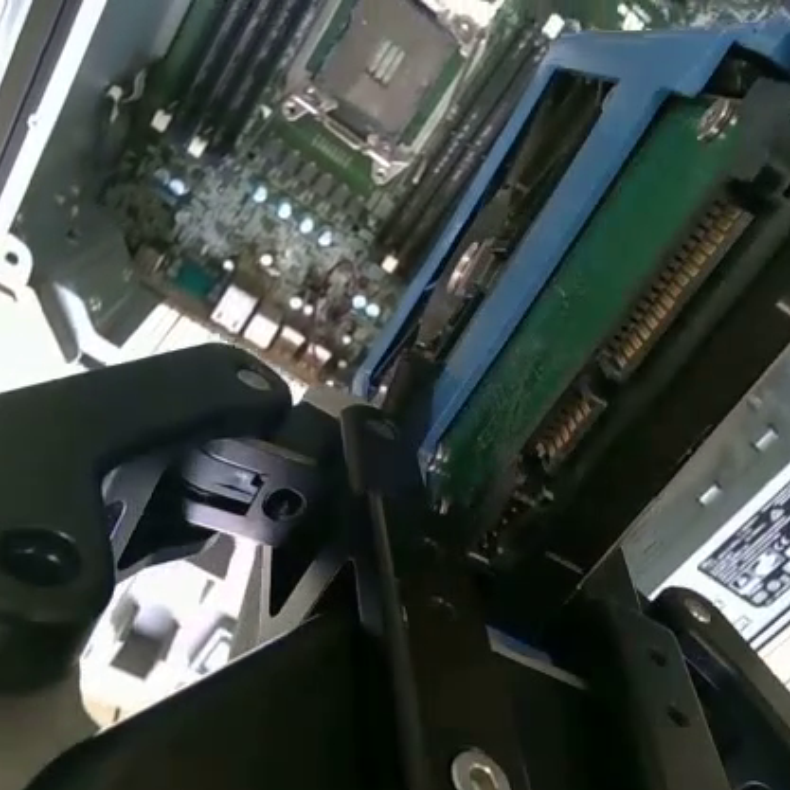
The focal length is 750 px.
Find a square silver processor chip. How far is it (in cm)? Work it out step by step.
Position in the image: (391, 55)
Opposite edges: (341, 38), (427, 94)
Size in pixels = √((427 - 341)² + (94 - 38)²) = 103 px
Physical size ≈ 5.1 cm
Depth = focal length × physical size / size in pixels = 750 × 5.1 / 103 = 37.1 cm
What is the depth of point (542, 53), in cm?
38.7
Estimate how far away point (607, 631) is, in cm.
10.1
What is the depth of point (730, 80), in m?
0.096
